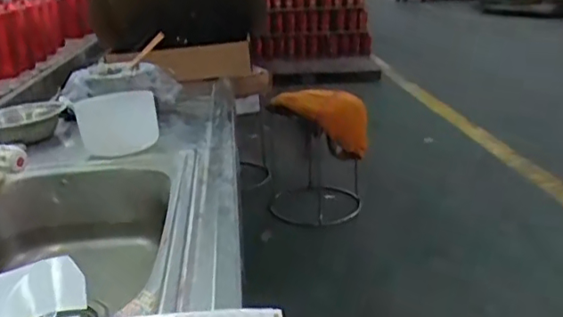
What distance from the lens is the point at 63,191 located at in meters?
0.848

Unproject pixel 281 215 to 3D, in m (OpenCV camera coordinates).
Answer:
(-0.002, 0.216, 2.127)

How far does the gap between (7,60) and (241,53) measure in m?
0.550

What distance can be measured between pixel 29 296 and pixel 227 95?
71.5 cm

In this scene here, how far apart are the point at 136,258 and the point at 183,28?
646 millimetres

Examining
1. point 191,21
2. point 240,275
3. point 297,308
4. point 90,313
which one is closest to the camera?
point 240,275

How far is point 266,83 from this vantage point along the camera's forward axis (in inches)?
85.10

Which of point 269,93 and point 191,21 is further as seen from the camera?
point 269,93

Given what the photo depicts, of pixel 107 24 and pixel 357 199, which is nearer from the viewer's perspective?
pixel 107 24

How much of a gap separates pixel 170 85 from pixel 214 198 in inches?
16.94

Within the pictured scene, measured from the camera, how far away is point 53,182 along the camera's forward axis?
83.2 cm

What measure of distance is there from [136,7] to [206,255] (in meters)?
0.877

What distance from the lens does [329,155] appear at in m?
2.188

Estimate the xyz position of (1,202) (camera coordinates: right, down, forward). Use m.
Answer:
(-0.398, 0.063, 0.803)

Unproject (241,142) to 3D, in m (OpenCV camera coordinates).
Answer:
(-0.194, -0.081, 2.764)

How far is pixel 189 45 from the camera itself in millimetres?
1317

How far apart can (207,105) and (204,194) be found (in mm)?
405

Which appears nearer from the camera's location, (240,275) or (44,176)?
(240,275)

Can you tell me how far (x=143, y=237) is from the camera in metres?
0.821

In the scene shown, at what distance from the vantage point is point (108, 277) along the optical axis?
813 mm

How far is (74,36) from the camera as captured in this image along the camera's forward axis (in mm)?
1916

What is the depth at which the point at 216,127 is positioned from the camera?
3.178 feet

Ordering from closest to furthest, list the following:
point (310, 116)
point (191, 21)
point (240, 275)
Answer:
point (240, 275) < point (191, 21) < point (310, 116)
